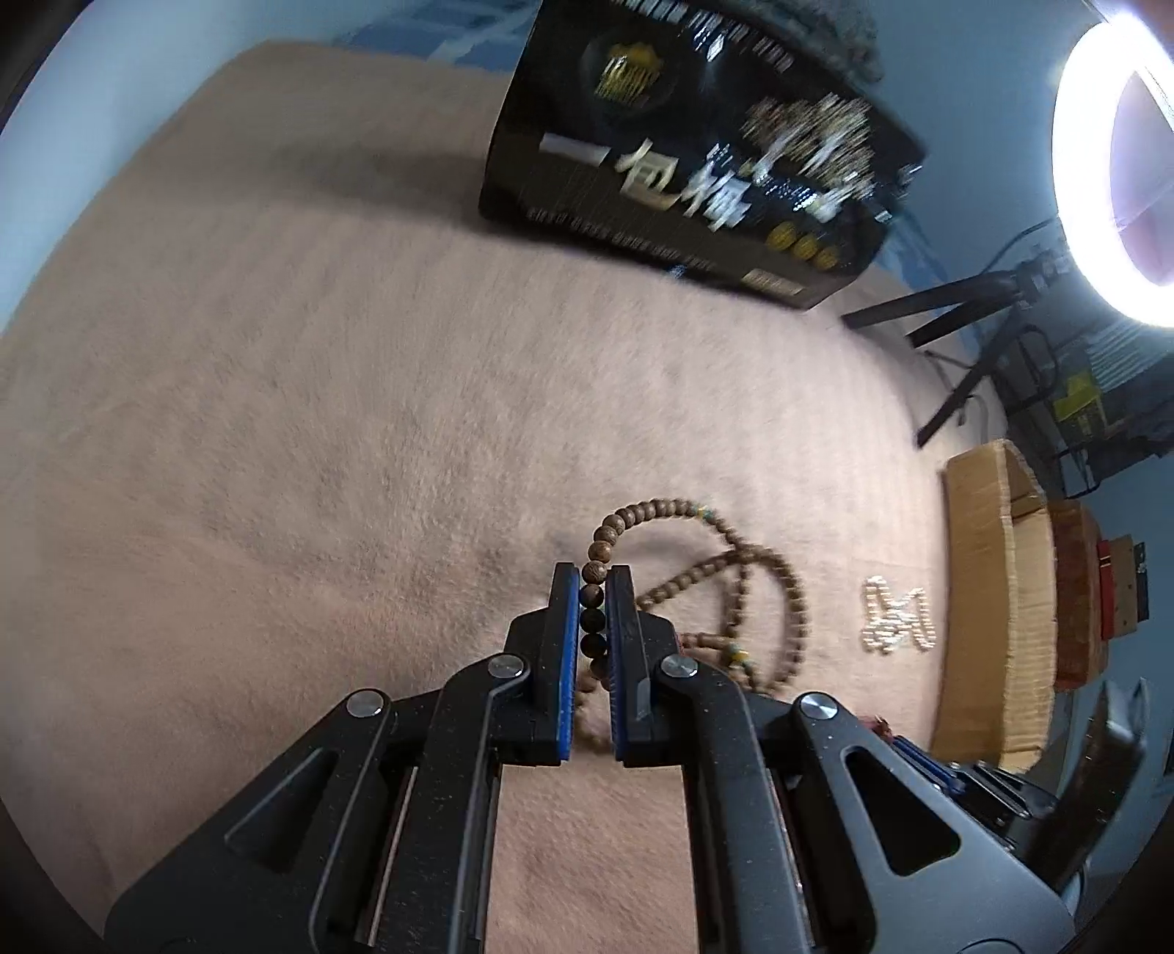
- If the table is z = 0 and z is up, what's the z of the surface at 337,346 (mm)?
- roughly 0 millimetres
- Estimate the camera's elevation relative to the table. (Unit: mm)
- roughly 162 millimetres
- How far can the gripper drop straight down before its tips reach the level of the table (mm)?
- roughly 36 millimetres
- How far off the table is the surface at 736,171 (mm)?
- roughly 73 millimetres
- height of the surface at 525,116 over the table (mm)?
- roughly 68 millimetres
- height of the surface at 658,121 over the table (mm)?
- roughly 82 millimetres
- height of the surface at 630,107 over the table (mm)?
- roughly 84 millimetres
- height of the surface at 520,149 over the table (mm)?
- roughly 53 millimetres
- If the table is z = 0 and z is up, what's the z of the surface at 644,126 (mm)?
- roughly 78 millimetres
